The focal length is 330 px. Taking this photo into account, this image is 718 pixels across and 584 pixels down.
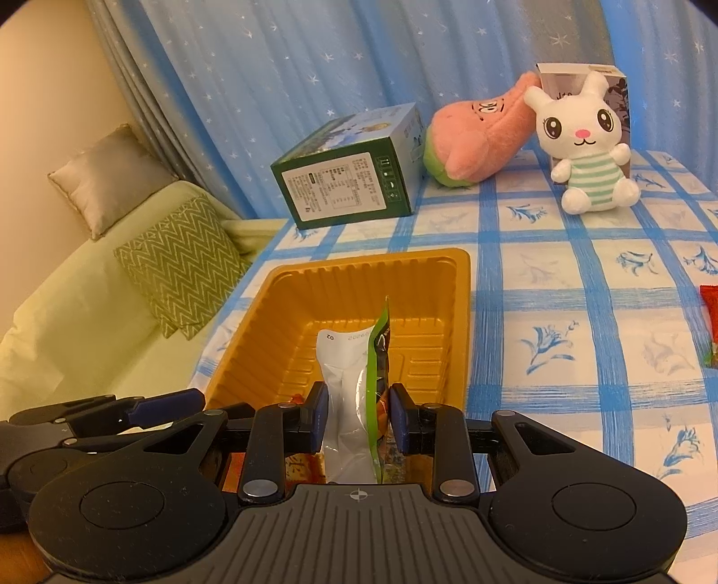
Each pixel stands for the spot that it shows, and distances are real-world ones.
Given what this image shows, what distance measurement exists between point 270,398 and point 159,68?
1341 mm

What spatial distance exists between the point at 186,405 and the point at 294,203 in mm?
420

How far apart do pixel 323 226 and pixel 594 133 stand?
17.31 inches

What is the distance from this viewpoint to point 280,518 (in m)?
0.049

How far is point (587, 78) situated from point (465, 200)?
0.906ft

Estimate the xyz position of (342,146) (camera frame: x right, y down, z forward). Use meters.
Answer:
(-0.022, -0.235, 0.439)

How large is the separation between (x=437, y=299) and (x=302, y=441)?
25.3 cm

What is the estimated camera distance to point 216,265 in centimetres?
112.3

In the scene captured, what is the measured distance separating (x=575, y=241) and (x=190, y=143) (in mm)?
1349

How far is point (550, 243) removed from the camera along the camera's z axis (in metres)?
0.351

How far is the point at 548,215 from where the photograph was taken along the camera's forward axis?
389mm

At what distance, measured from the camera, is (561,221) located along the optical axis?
371 millimetres

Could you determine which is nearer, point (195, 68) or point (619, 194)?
point (619, 194)

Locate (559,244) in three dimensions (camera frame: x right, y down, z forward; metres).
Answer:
(0.241, -0.080, 0.345)

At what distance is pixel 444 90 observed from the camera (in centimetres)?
62.5

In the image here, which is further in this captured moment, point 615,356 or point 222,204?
point 222,204

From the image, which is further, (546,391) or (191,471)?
(546,391)

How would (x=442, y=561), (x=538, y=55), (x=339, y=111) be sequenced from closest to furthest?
(x=442, y=561) → (x=538, y=55) → (x=339, y=111)

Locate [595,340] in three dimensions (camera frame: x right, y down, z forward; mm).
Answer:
(217, 26, 250)

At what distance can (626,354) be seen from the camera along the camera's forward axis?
0.227 metres

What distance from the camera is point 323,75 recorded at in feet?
2.319

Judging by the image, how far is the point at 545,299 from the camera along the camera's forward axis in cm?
30.2

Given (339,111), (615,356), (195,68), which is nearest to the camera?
(615,356)
